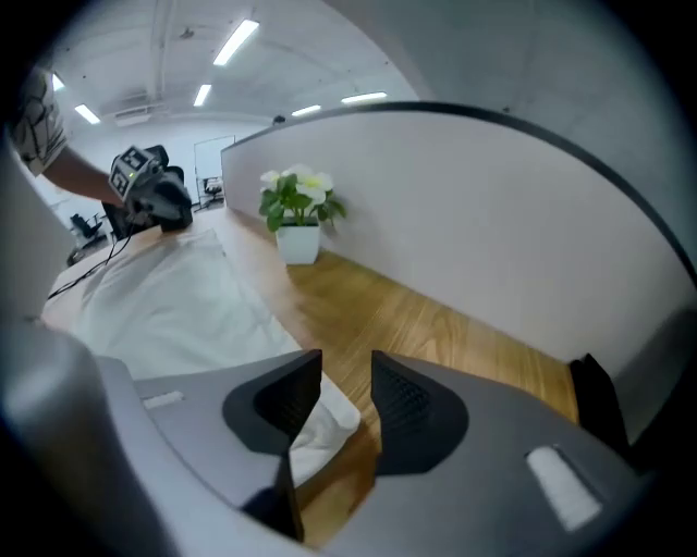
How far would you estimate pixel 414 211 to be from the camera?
200mm

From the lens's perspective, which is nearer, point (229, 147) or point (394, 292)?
point (394, 292)

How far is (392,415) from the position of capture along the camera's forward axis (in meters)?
0.08

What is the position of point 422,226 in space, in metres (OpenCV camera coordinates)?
(0.096, -0.060, 0.202)

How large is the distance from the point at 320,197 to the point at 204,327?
20.9cm

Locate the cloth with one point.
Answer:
(175, 305)

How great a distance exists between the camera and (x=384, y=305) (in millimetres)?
212

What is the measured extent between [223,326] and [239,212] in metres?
0.55

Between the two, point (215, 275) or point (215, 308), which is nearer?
point (215, 308)

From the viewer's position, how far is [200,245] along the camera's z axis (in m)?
0.28

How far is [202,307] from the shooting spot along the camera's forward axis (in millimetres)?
157

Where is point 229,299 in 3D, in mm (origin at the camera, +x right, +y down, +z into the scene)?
(-150, 34, 178)

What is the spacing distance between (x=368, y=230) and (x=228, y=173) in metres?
0.65

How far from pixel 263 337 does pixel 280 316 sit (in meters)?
0.04

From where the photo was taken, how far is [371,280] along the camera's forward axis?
0.842ft

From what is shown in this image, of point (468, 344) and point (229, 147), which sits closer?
point (468, 344)

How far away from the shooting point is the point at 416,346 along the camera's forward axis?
0.16m

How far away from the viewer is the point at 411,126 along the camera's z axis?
15.4cm

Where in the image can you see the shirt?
(326, 425)
